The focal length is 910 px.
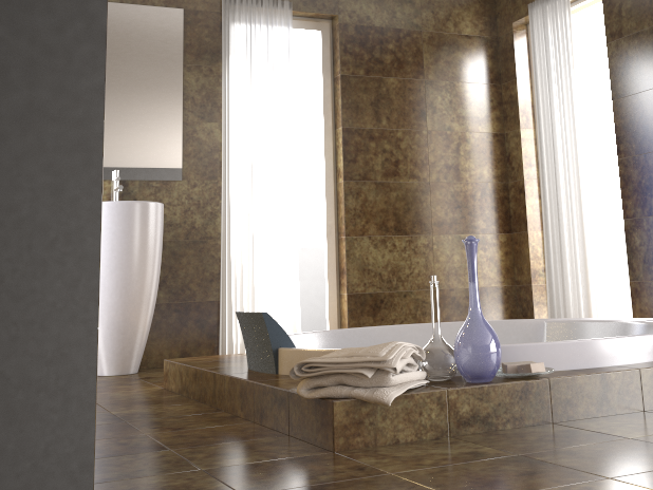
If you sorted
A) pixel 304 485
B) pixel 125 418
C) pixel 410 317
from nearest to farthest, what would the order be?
pixel 304 485
pixel 125 418
pixel 410 317

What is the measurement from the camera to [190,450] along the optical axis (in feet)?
8.53

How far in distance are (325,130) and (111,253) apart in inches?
68.0

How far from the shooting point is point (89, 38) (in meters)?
1.65

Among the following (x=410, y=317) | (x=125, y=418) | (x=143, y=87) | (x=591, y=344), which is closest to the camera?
(x=591, y=344)

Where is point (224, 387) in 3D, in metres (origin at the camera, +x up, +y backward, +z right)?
(-0.48, -3.38, -0.35)

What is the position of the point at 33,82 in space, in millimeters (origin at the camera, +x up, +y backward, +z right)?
(283, -1609, -509)

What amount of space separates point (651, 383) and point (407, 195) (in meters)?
3.43

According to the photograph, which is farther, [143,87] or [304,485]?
[143,87]

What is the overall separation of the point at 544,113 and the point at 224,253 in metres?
2.25

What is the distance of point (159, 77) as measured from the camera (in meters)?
5.55

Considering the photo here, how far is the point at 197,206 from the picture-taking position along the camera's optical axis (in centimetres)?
562

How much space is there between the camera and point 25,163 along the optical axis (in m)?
1.60

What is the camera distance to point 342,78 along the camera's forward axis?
601 cm

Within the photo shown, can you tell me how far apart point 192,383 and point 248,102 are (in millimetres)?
2417

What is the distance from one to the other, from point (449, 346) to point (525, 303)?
3664 mm

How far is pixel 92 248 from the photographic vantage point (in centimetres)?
164

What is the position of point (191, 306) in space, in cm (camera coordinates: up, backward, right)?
(-34, -558, -78)

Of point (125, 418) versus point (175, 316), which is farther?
point (175, 316)

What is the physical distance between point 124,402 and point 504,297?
10.7ft

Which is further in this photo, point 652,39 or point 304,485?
point 652,39

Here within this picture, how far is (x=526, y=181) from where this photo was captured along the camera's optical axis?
627 centimetres

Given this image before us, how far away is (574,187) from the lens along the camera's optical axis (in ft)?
18.6
